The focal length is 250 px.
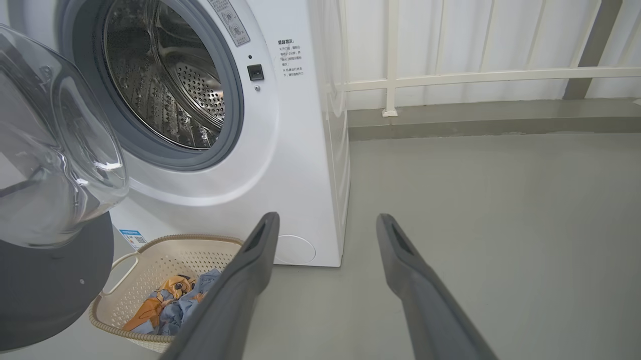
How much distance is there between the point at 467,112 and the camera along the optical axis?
1.112 meters

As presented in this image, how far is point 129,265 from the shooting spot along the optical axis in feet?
1.741

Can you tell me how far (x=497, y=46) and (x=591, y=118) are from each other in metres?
0.468

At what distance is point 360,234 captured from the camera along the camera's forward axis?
672mm

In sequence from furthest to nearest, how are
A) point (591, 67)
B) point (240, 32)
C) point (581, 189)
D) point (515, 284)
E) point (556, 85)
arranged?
point (556, 85), point (591, 67), point (581, 189), point (515, 284), point (240, 32)

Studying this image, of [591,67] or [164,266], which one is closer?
[164,266]

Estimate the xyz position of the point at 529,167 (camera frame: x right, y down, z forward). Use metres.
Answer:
(0.715, -0.039, 0.824)

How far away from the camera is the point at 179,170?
1.649 feet

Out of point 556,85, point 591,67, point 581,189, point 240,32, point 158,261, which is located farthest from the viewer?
point 556,85

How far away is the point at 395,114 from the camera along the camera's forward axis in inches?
45.76

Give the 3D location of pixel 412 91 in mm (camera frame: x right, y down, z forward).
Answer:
(458, -424, 1210)

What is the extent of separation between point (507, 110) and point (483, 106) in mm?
99

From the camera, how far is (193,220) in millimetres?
553

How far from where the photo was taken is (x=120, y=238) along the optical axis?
0.756m

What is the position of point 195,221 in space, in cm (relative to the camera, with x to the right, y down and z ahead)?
(-27.4, 9.6, 55.4)

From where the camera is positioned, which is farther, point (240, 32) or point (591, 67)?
point (591, 67)

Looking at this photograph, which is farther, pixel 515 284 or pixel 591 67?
pixel 591 67

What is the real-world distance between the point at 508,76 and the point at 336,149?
39.16 inches

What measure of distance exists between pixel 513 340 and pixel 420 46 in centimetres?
106.1

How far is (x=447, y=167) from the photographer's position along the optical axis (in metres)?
0.890

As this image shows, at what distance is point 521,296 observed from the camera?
18.74 inches

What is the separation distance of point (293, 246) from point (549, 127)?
1.146 meters

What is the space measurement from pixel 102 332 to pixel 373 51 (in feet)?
4.174
